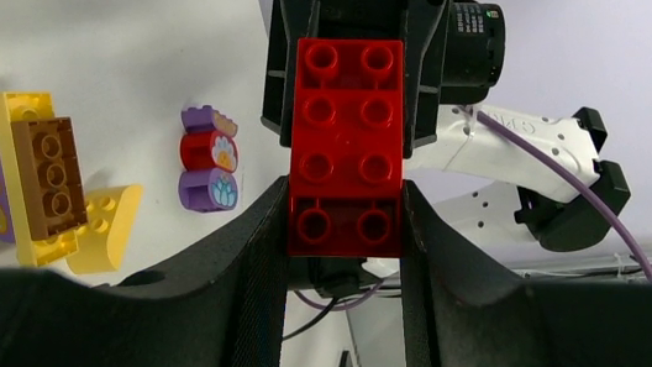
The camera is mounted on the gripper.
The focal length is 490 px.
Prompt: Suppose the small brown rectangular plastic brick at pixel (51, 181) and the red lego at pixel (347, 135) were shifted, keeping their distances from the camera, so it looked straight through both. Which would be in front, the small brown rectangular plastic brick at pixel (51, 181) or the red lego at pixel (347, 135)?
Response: The red lego

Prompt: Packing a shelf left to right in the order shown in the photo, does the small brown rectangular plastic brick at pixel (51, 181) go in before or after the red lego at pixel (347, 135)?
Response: Before

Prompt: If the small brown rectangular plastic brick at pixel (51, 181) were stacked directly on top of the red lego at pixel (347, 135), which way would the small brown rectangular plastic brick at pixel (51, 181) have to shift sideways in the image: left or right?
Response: Right

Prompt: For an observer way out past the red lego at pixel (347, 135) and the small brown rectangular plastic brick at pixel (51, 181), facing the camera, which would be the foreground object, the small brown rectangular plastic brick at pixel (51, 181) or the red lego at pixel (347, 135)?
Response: The small brown rectangular plastic brick

